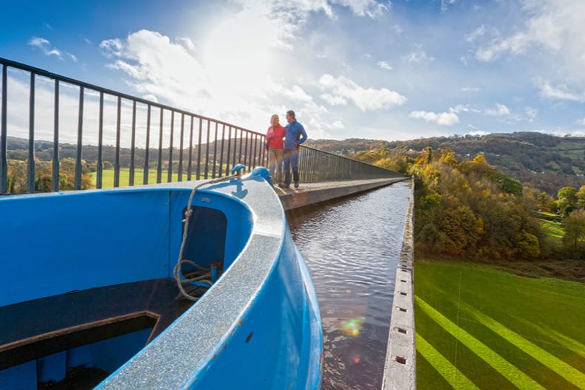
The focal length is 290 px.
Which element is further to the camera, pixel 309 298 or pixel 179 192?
pixel 179 192

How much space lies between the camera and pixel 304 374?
79cm

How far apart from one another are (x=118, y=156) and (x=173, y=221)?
8.24ft

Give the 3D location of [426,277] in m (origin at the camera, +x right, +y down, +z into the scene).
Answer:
(19.34, 11.88, 41.31)

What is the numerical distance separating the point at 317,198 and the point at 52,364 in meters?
4.12

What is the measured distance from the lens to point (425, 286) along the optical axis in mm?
38125

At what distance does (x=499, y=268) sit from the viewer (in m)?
47.4

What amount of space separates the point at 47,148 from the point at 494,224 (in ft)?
213

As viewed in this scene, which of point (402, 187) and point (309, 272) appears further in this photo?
point (402, 187)

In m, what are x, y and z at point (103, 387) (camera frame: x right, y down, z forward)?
(-0.22, 0.23, 0.34)

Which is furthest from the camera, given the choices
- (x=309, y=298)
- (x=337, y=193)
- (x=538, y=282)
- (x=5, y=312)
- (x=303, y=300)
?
(x=538, y=282)

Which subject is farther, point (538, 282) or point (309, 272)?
point (538, 282)

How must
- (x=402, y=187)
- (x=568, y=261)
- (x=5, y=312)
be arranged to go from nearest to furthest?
(x=5, y=312)
(x=402, y=187)
(x=568, y=261)

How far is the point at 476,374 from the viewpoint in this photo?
2167 centimetres

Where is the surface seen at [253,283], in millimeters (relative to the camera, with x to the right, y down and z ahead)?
(-83, 189, 613)

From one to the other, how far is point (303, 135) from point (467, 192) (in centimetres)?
6071

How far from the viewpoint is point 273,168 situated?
688cm

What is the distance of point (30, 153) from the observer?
2.89 m

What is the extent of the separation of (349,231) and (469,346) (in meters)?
30.9

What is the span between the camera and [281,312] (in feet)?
2.36

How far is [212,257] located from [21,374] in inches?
44.7

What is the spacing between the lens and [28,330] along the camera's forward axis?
1.44m

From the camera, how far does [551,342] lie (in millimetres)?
26891
